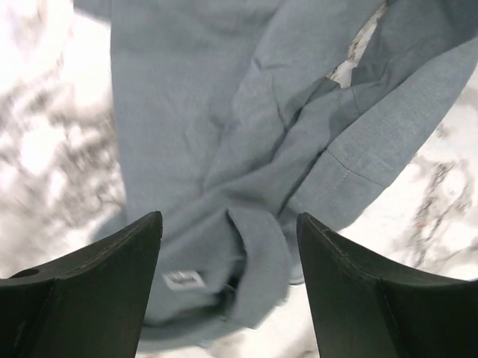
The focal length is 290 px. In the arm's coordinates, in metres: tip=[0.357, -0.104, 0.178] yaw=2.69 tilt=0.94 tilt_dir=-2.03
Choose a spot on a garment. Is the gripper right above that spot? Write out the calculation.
Garment: at (241, 139)
Spot straight below the gripper: (231, 214)
Gap right in the picture ≈ 0.008 m
Gap up in the picture ≈ 0.062 m
Picture right, in the arm's axes = (cos(yaw), sin(yaw)) = (cos(2.69), sin(2.69)) = (-0.900, 0.436)
Picture up, in the arm's axes = (-sin(yaw), cos(yaw)) = (-0.436, -0.900)
Move = gap right · picture right + gap up · picture up = 0.008 · (-0.900, 0.436) + 0.062 · (-0.436, -0.900) = (-0.034, -0.052) m
Target = tip + move = (0.357, -0.104) + (-0.034, -0.052) = (0.323, -0.156) m
Distance to move = √((-0.034)² + (-0.052)²) = 0.062 m
Lined up (within 0.02 m)? 0.062 ≥ 0.02, so no
